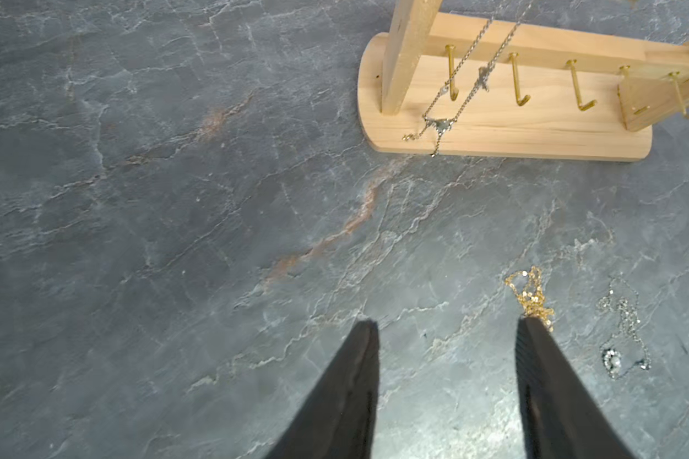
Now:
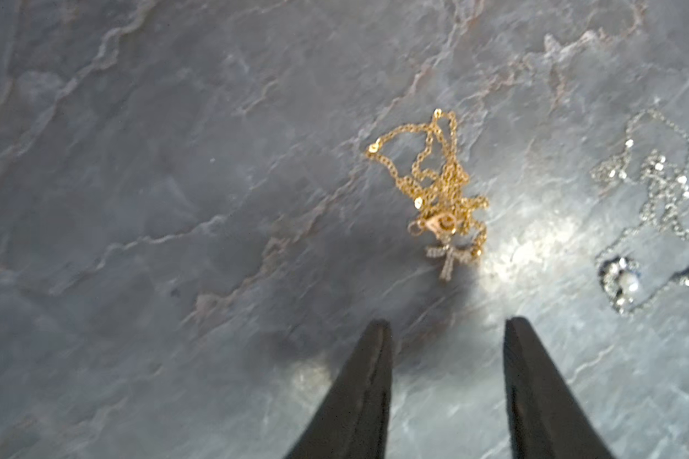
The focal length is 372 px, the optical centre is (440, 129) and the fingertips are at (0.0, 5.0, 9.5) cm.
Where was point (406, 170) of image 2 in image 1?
[520, 291]
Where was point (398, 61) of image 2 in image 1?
[518, 242]
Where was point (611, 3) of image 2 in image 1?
[600, 228]
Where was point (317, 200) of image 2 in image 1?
[484, 300]
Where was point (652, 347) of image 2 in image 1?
[629, 402]
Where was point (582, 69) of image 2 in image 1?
[589, 255]
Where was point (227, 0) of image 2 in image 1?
[458, 210]
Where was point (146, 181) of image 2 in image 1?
[417, 281]
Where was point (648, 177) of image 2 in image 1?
[620, 309]
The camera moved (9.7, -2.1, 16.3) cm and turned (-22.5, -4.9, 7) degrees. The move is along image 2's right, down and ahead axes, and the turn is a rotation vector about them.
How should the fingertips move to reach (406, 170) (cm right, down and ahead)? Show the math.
Match in image 1: (520, 291)
Lens distortion: small
Corrected for the turn = (520, 291) rotated by (22.5, 4.9, -7) degrees = (556, 126)
Shift in x = 556 - 406 = 150 px
Pixels from centre = 556 - 440 = 116 px
Depth = (focal length * move right - pixels from centre * move ahead) / shift = (372 * 9.7 - 116 * 16.3) / 150 = (3608.4 - 1890.8) / 150 = 1717.6 / 150 = 11.5 cm
Right of the camera = (x - centre x) * depth / focal length = (406 - 440) * 11.5 / 372 = -1.1 cm
Down from the camera = (y - centre y) * depth / focal length = (170 - 129) * 11.5 / 372 = 1.3 cm
Offset = (right, down, depth) - fingertips = (-1.1, 1.3, 11.5) - (0.0, 5.0, 9.5) = (-1.1, -3.7, 2.0) cm
Between the fingers? no
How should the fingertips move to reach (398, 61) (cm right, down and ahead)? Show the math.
Match in image 1: (518, 242)
Lens distortion: small
Corrected for the turn = (518, 242) rotated by (22.5, 4.9, -7) degrees = (553, 81)
Shift in x = 553 - 398 = 155 px
Pixels from centre = 553 - 440 = 113 px
Depth = (focal length * move right - pixels from centre * move ahead) / shift = (372 * 9.7 - 113 * 16.3) / 155 = (3608.4 - 1841.9) / 155 = 1766.5 / 155 = 11.4 cm
Right of the camera = (x - centre x) * depth / focal length = (398 - 440) * 11.4 / 372 = -1.3 cm
Down from the camera = (y - centre y) * depth / focal length = (61 - 129) * 11.4 / 372 = -2.1 cm
Offset = (right, down, depth) - fingertips = (-1.3, -2.1, 11.4) - (0.0, 5.0, 9.5) = (-1.3, -7.1, 1.9) cm
Between the fingers? no
